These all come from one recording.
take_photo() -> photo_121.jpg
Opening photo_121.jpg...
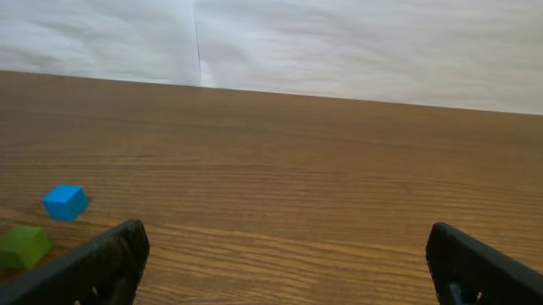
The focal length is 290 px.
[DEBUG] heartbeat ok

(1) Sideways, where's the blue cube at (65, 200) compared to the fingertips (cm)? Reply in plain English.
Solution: It's 23.4 centimetres left.
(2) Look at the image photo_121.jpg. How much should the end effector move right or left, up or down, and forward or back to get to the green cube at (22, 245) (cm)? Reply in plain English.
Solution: 23.2 centimetres left, 12.2 centimetres down and 10.5 centimetres forward to reach the green cube at (22, 245).
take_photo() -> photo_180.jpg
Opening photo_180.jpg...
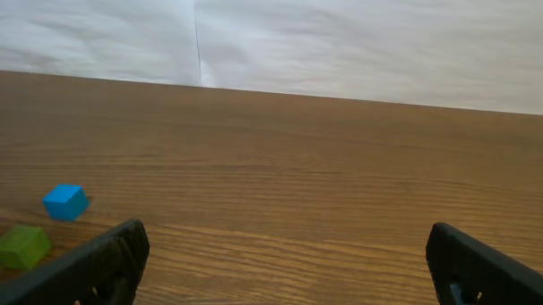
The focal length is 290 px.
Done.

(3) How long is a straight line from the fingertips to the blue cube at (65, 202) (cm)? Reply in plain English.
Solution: Around 30.9 centimetres, I'd say.
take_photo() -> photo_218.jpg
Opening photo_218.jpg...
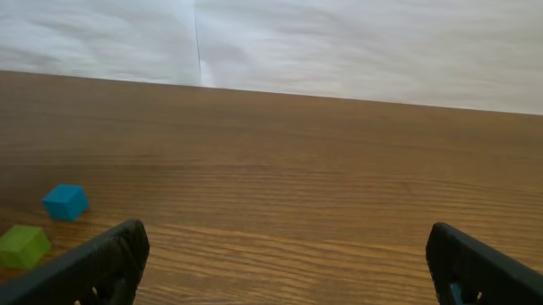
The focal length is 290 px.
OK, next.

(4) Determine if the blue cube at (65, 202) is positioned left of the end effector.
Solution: yes
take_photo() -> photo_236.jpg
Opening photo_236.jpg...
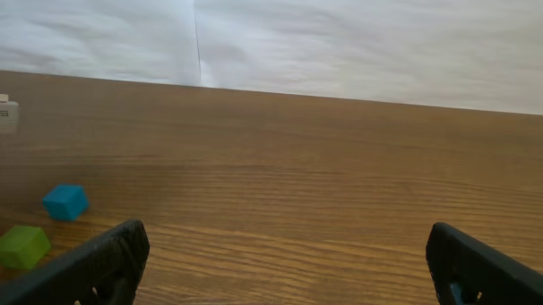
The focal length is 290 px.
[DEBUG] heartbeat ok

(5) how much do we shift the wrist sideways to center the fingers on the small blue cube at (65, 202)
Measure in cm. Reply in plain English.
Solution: It comes to 23.3 centimetres left.
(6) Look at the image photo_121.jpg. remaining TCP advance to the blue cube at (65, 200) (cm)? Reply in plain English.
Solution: Roughly 16.5 centimetres ahead of the tips.
